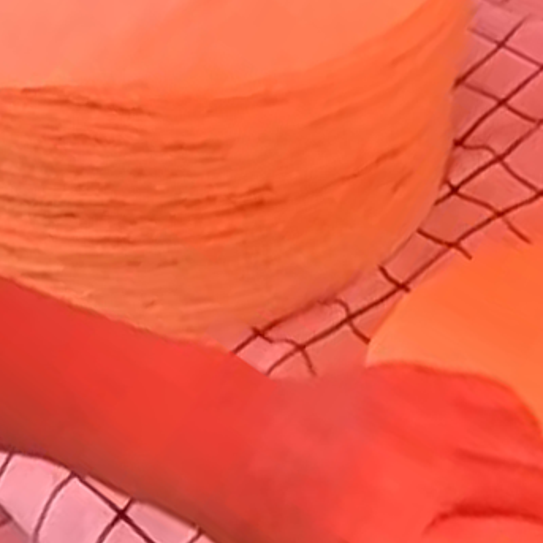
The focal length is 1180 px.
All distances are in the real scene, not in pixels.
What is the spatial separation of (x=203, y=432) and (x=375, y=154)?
266 mm

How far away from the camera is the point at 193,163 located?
0.547 metres

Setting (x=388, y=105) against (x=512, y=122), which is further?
(x=512, y=122)

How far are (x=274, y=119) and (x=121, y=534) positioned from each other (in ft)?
0.659

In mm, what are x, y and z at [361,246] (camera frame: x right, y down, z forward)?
(48, -14, 639)

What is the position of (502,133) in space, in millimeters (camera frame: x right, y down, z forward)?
(145, -87, 755)

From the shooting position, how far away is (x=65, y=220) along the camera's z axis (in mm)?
564

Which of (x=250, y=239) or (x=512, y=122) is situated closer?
(x=250, y=239)

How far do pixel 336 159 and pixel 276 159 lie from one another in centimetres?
4.1

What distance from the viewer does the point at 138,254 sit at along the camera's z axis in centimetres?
57.9

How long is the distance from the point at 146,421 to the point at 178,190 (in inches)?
7.50

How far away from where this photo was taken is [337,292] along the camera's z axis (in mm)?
642

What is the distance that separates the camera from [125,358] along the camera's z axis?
15.67 inches

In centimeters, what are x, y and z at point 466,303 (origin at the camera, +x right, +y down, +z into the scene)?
(10.4, 1.6, 65.5)

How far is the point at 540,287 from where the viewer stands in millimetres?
649

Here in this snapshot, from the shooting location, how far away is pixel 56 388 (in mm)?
393

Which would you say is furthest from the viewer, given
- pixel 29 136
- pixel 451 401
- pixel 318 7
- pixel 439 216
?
pixel 439 216

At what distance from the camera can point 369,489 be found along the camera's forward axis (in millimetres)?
347

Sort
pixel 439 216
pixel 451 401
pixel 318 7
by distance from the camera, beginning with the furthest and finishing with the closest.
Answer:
1. pixel 439 216
2. pixel 318 7
3. pixel 451 401

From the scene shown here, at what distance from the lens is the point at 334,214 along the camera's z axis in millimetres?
613

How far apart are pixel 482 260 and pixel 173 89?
0.765ft

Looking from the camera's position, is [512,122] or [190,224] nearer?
[190,224]

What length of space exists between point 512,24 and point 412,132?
232mm
